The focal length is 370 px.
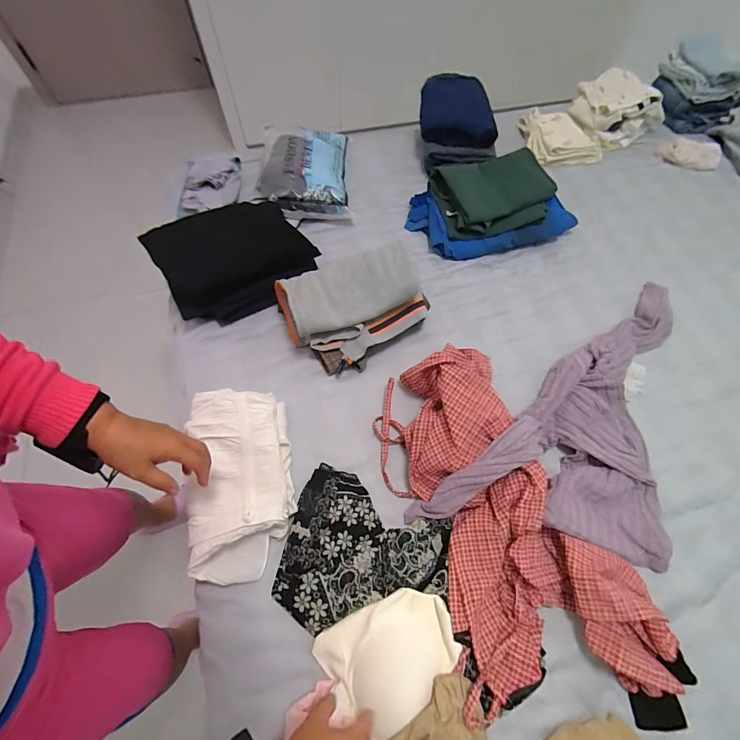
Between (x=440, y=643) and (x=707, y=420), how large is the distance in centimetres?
69.3

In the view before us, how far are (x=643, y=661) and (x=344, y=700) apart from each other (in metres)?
0.420

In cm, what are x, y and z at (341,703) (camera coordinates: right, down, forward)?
(-3.9, 46.0, 51.3)

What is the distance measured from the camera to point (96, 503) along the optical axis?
637 millimetres

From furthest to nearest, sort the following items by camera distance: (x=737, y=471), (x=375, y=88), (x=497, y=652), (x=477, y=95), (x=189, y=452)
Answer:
(x=375, y=88), (x=477, y=95), (x=737, y=471), (x=497, y=652), (x=189, y=452)

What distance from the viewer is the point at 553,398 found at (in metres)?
0.705

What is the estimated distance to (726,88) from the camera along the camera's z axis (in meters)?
1.137

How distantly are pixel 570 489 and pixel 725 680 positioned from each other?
1.148ft

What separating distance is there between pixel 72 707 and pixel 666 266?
1377 mm

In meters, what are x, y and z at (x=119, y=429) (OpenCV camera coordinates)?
(-0.282, 0.067, 0.419)

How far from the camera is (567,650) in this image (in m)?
0.572

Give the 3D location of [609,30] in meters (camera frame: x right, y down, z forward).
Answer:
(0.617, -0.878, 0.962)

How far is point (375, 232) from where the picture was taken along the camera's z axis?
3.075 ft

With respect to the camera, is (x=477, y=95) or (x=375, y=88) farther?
(x=375, y=88)

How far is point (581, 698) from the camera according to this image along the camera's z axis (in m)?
0.537

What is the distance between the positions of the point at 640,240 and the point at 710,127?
63.7cm

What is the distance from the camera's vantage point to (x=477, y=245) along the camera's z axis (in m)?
0.896

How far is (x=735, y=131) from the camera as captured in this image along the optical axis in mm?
1145

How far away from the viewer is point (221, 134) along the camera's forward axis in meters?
2.046

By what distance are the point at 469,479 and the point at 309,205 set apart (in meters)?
0.724

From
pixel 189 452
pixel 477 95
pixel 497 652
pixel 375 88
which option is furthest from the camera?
pixel 375 88

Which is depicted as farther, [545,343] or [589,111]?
[589,111]

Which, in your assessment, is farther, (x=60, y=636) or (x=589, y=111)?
(x=589, y=111)
